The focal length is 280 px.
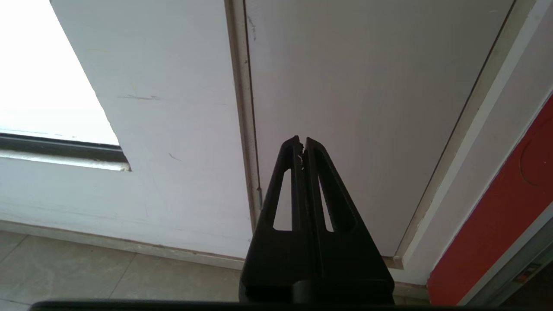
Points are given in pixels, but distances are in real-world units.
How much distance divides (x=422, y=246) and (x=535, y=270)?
0.310 m

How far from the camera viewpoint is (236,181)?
0.889 metres

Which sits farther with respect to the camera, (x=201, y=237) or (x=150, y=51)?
(x=201, y=237)

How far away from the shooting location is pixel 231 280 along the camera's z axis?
117.7 cm

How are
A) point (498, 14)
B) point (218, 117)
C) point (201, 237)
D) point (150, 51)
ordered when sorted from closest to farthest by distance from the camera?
1. point (498, 14)
2. point (150, 51)
3. point (218, 117)
4. point (201, 237)

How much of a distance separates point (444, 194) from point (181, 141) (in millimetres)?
755

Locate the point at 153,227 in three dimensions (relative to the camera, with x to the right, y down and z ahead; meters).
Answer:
(-0.496, 0.281, 1.140)

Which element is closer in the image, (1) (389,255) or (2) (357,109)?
(2) (357,109)

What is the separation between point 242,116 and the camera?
761 mm

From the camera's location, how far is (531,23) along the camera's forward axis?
1.662 feet

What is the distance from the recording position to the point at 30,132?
99.9 cm

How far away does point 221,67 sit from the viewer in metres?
0.655

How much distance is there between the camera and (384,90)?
653 millimetres

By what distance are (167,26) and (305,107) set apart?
1.193 feet

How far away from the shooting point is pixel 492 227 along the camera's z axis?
67.9 centimetres

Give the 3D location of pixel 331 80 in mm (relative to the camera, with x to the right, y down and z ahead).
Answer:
(133, -185, 661)

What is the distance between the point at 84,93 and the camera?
2.742 feet

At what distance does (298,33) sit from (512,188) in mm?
594

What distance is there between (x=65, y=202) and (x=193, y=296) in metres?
0.643

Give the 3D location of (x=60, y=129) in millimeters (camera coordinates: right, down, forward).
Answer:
(-737, -99, 961)

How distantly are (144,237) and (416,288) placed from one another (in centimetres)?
112.0

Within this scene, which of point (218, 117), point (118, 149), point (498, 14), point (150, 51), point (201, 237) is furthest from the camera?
point (201, 237)

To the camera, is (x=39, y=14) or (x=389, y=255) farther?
(x=389, y=255)
